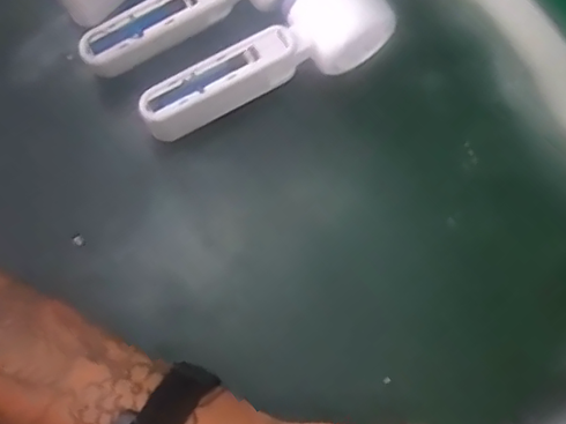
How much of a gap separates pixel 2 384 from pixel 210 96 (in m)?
0.194

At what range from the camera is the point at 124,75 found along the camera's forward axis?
0.439 meters

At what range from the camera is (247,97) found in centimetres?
42.1

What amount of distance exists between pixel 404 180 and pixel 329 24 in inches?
4.28

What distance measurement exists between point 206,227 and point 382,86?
0.475 ft

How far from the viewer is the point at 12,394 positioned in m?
0.315

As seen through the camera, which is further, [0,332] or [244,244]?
[244,244]

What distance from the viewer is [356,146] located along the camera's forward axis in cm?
41.9

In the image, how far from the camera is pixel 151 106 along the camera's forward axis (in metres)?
0.392

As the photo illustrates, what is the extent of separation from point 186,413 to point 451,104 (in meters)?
0.253

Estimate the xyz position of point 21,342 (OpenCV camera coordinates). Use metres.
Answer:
(-0.128, 0.064, 0.321)

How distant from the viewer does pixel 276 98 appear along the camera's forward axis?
42.4 centimetres

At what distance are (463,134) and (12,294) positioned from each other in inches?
11.32

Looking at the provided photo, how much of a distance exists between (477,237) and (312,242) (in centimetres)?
10.7

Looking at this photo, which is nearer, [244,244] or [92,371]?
[92,371]

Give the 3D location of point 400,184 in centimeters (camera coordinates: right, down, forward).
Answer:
(7.4, -1.8, 42.2)

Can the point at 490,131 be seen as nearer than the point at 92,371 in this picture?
No

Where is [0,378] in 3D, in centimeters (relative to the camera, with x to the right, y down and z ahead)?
(-13.4, 7.9, 31.4)

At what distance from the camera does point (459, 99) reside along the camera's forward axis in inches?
16.97

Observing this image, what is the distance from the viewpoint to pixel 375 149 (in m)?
0.421

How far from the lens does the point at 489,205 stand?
0.429 m
